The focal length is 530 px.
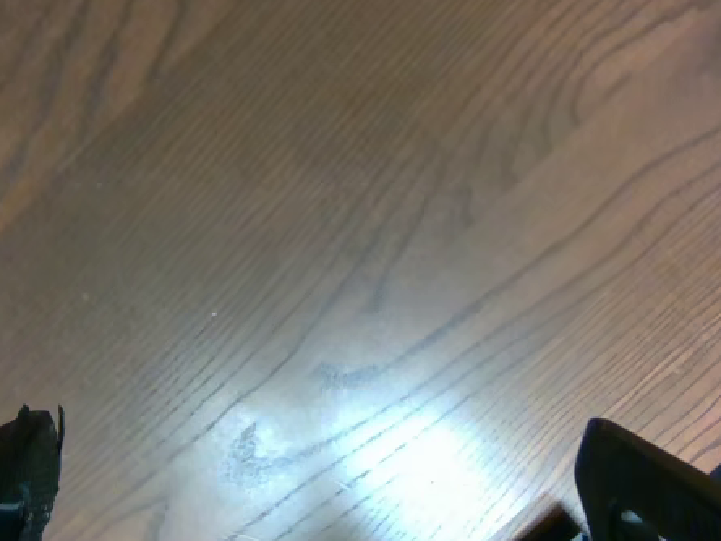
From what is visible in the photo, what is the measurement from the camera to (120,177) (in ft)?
0.895

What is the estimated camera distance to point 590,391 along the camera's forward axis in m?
0.366

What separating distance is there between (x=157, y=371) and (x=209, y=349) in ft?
0.109

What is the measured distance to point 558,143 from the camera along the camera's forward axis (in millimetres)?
322

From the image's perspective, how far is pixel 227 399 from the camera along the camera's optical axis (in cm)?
31.3

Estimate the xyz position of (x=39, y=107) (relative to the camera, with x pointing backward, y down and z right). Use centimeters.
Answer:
(-25.7, -8.4, -16.6)

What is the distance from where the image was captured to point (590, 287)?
1.143 feet

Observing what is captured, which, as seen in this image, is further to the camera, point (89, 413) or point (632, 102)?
point (632, 102)

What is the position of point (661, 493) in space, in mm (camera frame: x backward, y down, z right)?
(-75, 30, 41)

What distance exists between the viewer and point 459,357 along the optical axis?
0.340 metres

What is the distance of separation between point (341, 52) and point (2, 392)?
0.271 m

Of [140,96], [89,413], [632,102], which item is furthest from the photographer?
[632,102]

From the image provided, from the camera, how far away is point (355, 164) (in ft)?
0.979

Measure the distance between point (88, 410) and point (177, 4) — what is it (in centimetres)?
23.2

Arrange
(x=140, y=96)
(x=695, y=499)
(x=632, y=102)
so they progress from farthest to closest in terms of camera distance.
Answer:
(x=632, y=102) > (x=140, y=96) > (x=695, y=499)

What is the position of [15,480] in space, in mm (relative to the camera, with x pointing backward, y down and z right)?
(-79, 34, -55)

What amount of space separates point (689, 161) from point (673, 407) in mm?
169

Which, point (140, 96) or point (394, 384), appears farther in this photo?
point (394, 384)

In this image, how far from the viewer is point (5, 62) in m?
0.249

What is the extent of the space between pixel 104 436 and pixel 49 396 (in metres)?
0.040

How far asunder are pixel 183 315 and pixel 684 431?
354 millimetres

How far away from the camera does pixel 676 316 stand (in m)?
0.367
